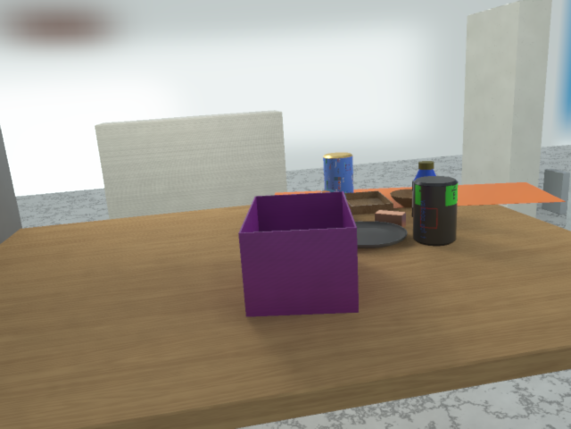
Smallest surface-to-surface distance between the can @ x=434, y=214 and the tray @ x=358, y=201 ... 6.6 inches
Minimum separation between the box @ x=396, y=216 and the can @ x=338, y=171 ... 8.8 inches
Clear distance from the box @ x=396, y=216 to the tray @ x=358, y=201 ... 3.0 inches
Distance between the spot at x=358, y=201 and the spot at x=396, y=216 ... 9.2 inches
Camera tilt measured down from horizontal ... 15 deg
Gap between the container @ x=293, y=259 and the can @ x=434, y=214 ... 5.5 inches
